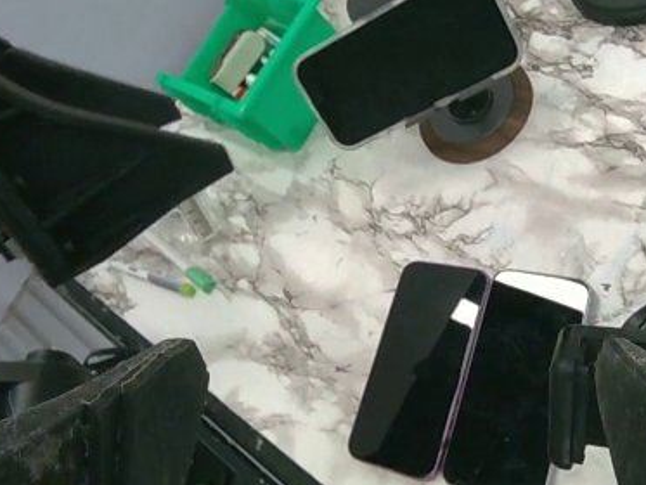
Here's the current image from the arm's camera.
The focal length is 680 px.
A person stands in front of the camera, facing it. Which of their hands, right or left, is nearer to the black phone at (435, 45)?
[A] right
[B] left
[B] left

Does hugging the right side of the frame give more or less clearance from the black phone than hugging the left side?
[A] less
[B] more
[A] less

